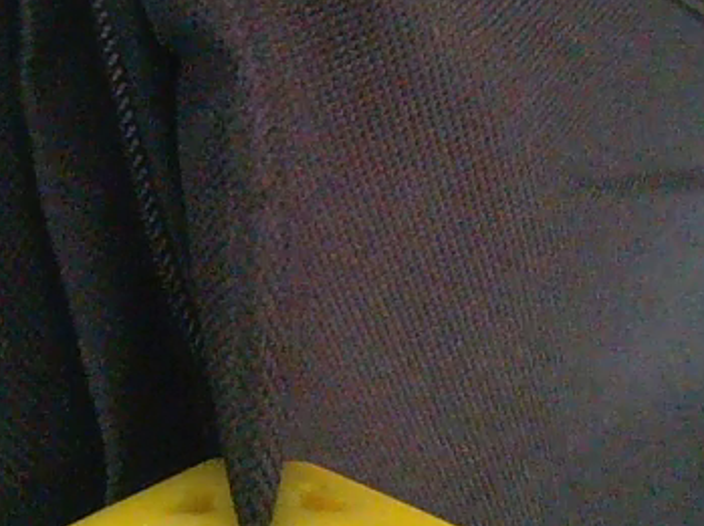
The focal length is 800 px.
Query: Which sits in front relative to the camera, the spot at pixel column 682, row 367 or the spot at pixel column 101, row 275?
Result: the spot at pixel column 101, row 275
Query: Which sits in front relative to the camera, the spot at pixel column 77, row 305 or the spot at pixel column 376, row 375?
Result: the spot at pixel column 77, row 305
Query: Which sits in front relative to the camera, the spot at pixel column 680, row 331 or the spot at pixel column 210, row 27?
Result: the spot at pixel column 210, row 27
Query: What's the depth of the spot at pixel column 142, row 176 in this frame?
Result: 8.7 centimeters
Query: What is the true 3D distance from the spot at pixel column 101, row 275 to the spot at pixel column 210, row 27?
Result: 3.1 centimeters
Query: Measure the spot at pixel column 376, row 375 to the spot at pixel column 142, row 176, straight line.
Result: 5.2 centimeters
